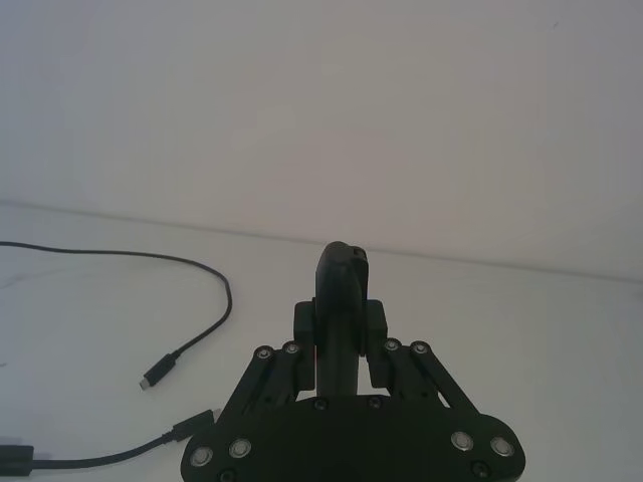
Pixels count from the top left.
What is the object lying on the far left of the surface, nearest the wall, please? It is a black cable with a metal-tipped connector on its end.
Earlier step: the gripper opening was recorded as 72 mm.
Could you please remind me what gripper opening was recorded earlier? The gripper opening was recorded as 72 mm.
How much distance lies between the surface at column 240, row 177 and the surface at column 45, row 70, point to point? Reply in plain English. I'd say 0.345 meters.
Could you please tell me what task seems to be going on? Possibly handling cables with a gripper
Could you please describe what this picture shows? A black gripper points out over a white surface in front of a plain pale wall, with black cables lying on the left.
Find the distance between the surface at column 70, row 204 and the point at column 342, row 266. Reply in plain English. Approximately 0.738 meters.
